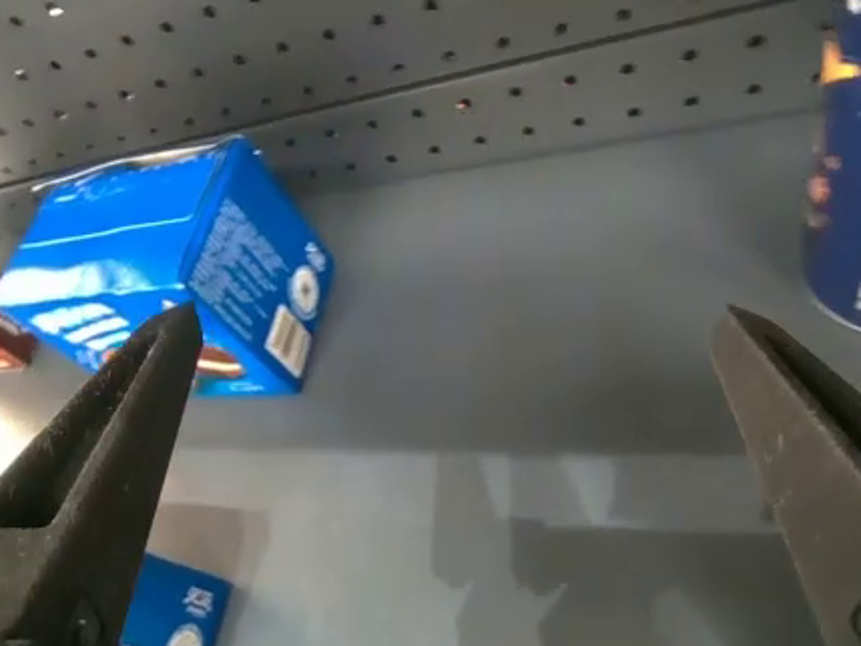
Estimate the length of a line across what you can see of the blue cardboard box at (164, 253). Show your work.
True span ≈ 13.8 cm
Opposite edges: (32, 224), (328, 289)
Span in pixels = sqrt((328 - 32)^2 + (289 - 224)^2) = 303 px
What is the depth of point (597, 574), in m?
0.23
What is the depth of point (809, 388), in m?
0.10
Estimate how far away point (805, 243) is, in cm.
23.7
